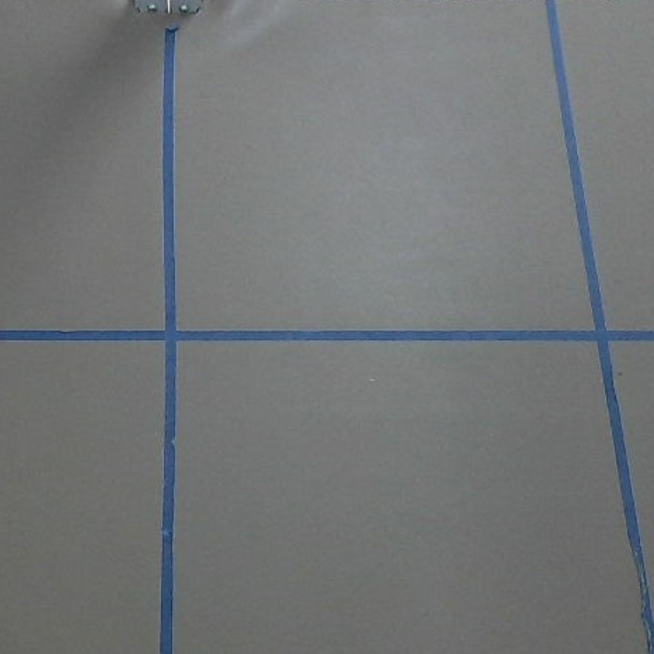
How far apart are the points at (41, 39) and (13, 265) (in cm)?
27.4
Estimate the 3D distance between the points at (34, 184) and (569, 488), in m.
0.58
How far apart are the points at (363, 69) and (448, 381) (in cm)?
36.5
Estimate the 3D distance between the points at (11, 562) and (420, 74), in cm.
65.2
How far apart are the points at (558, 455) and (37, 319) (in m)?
0.49
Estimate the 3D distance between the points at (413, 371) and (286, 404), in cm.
12.3
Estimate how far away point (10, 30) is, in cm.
102.8
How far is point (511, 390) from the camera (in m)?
0.89
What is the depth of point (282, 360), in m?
0.90
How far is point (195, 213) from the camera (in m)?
0.94
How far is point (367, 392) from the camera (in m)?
0.89
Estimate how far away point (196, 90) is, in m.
1.00
